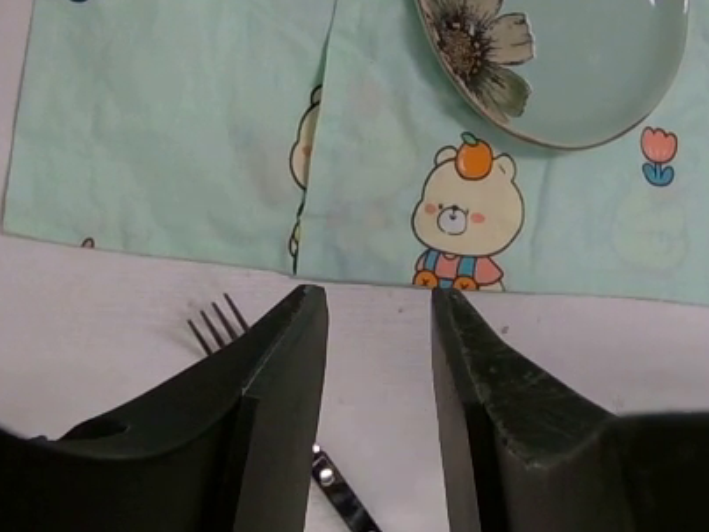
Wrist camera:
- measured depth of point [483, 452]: 2.8 inches
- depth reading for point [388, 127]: 14.0 inches
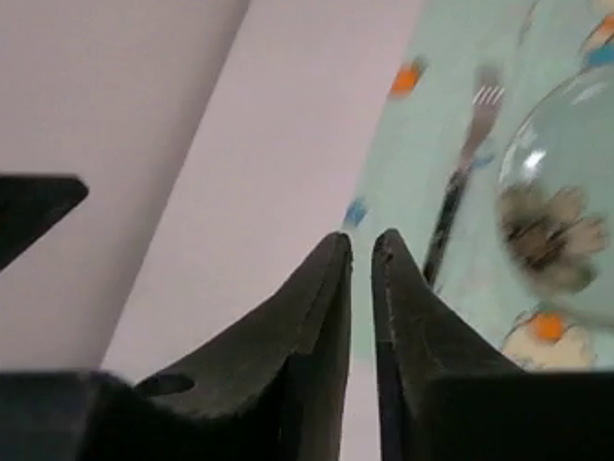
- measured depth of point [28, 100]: 30.1 inches
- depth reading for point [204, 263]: 32.1 inches
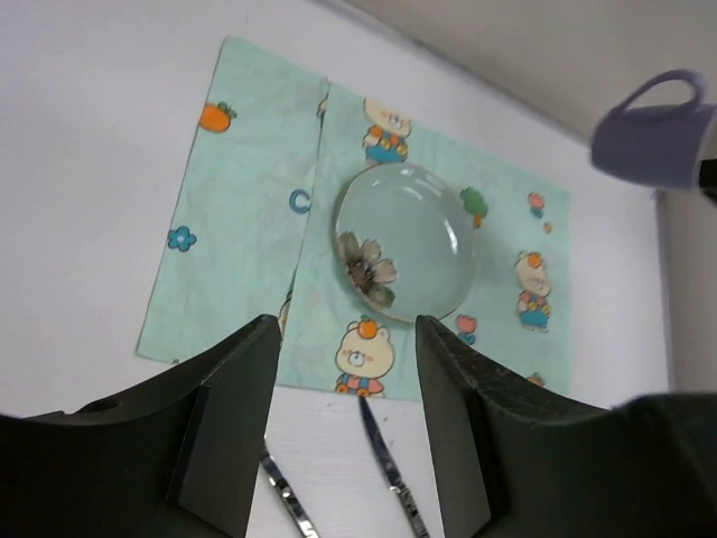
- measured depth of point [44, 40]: 15.6 inches
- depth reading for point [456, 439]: 3.4 inches
